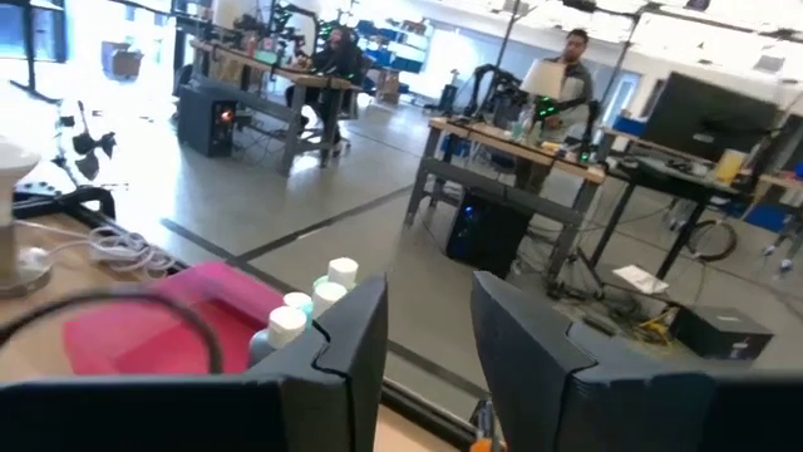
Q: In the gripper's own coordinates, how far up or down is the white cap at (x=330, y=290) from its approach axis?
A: Down 12.5 centimeters
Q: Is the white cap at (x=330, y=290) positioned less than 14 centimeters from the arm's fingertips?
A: No
